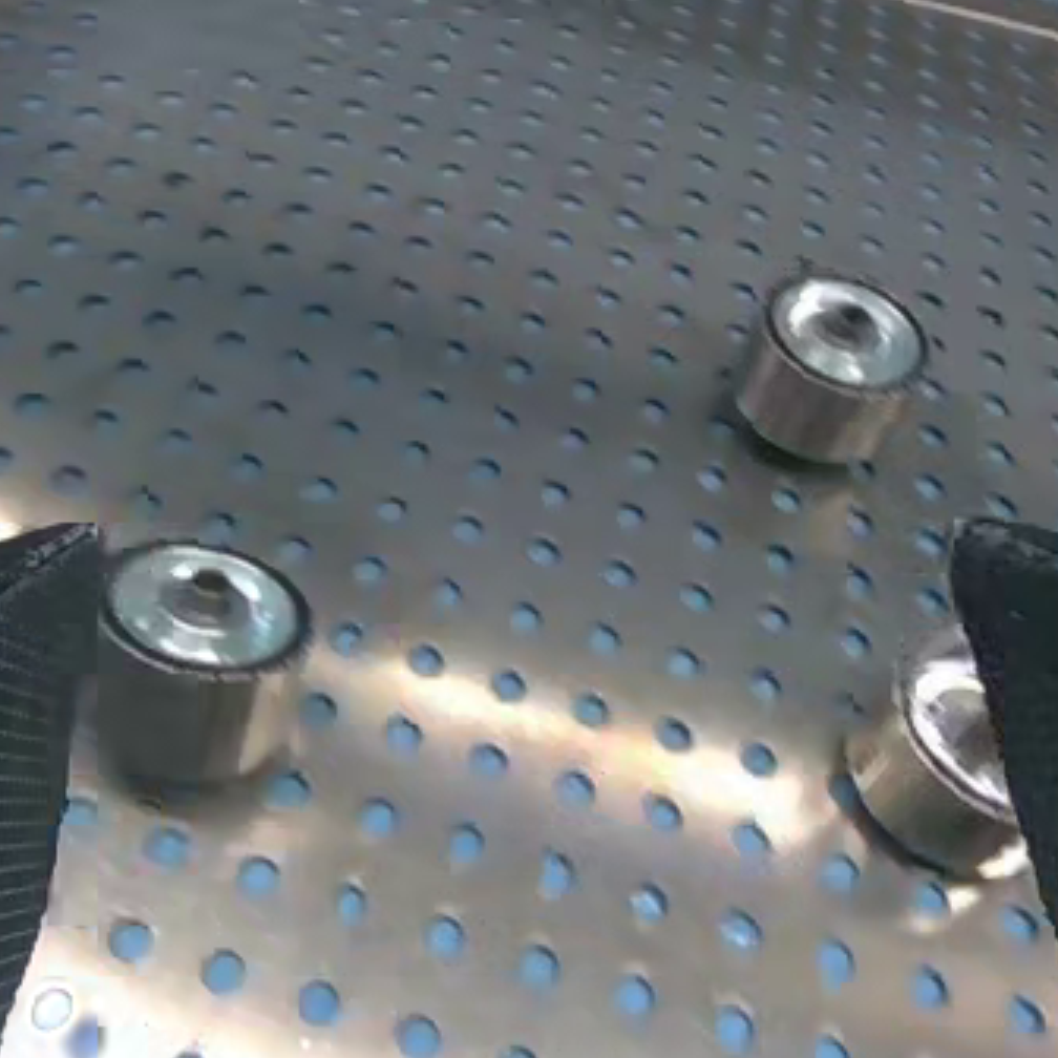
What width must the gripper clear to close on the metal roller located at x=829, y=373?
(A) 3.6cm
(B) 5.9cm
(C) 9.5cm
(A) 3.6cm
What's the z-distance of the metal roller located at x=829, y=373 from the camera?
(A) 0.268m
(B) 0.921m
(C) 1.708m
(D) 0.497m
(A) 0.268m
